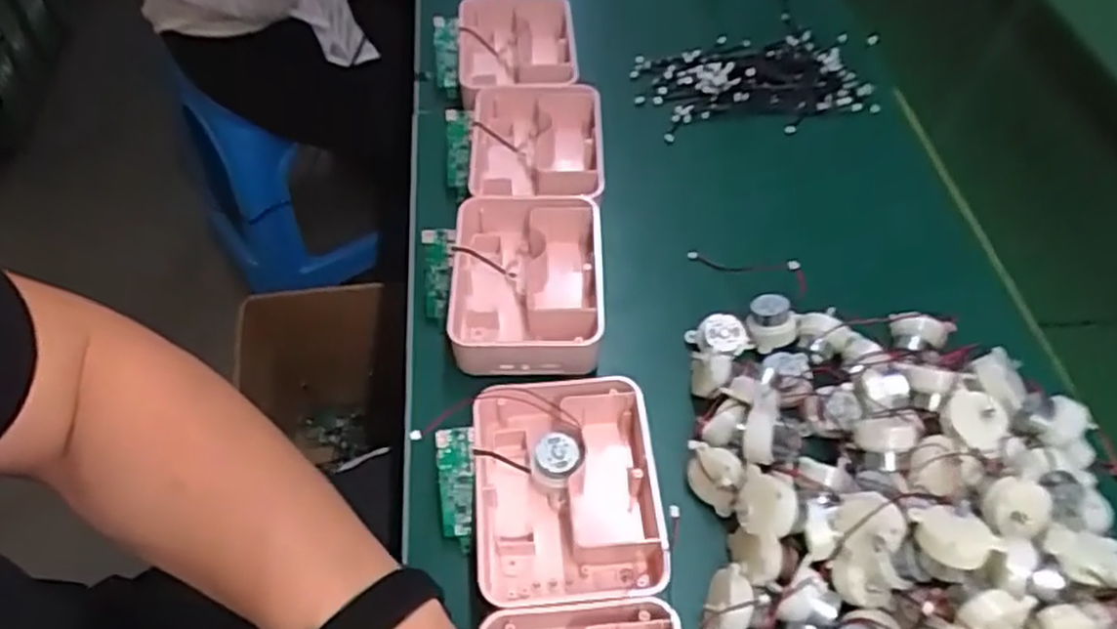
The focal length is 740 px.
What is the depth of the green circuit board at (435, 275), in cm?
52.2
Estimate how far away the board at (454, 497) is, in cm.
42.9
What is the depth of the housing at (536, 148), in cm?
60.0
